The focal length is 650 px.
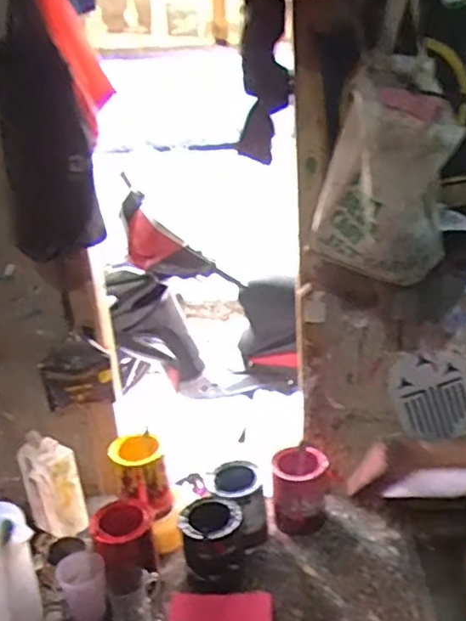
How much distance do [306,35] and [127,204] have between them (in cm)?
121.0

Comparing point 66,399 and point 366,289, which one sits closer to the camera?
point 366,289

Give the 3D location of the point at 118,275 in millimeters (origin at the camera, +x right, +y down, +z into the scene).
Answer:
(-374, -113, 2140)

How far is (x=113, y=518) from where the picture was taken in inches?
45.60

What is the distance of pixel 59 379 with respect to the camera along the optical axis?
1.279m

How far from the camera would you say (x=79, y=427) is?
1.366 m

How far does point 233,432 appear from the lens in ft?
8.911

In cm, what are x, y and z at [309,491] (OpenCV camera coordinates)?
(14.9, 35.4, 125.6)

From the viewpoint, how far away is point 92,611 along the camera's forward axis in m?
1.083

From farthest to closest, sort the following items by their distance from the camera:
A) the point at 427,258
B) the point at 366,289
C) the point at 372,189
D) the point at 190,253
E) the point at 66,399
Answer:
the point at 190,253 → the point at 66,399 → the point at 366,289 → the point at 427,258 → the point at 372,189

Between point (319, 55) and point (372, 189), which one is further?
point (319, 55)

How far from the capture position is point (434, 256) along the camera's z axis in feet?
3.416

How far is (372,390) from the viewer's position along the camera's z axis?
1.345 m

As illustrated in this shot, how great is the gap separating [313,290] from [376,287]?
4.70 inches

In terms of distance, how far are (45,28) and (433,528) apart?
44.85 inches

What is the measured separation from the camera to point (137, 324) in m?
2.365

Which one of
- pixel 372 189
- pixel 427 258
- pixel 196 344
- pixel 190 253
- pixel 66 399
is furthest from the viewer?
pixel 196 344

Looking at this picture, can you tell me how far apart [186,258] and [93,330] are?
1001 millimetres

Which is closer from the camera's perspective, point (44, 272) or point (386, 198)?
point (386, 198)

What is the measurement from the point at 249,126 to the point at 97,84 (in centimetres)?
25.3

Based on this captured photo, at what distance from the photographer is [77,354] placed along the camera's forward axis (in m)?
1.251

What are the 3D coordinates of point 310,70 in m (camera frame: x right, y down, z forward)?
(0.126, -0.390, 1.065)

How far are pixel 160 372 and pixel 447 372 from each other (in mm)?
1579
